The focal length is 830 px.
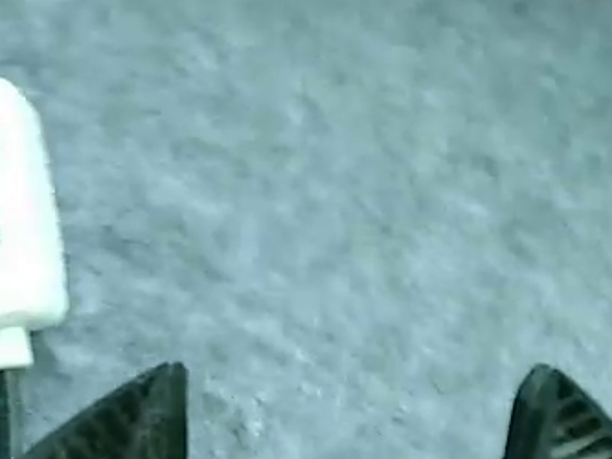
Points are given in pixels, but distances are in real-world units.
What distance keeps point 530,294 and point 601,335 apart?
0.062 ft

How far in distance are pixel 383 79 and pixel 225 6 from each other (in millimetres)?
41

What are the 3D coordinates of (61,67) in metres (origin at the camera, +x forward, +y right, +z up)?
(0.186, -0.056, 0.037)

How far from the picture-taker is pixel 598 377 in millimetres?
194

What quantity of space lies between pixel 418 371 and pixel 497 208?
0.043 meters

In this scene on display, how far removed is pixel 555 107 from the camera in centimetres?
20.4

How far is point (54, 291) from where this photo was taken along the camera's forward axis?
16.4 centimetres

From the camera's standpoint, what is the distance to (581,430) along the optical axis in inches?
4.14

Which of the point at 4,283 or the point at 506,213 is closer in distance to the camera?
the point at 4,283

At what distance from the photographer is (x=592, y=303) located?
0.196m

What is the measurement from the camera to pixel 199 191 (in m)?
0.186

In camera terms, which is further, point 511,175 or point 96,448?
point 511,175

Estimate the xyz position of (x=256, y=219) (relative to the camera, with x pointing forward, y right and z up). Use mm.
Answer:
(187, -11, 2)

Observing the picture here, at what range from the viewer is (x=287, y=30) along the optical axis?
0.196 metres

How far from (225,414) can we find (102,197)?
0.180 feet

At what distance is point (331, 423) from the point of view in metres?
0.181

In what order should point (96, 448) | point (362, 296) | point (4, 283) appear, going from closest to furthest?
1. point (96, 448)
2. point (4, 283)
3. point (362, 296)

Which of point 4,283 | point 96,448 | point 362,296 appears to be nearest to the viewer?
point 96,448

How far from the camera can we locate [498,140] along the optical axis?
0.200 m

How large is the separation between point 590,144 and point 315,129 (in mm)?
67

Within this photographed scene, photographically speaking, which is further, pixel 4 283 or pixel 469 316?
pixel 469 316

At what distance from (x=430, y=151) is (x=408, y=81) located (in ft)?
0.058

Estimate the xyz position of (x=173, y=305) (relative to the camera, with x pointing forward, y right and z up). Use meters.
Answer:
(0.180, -0.029, -0.017)
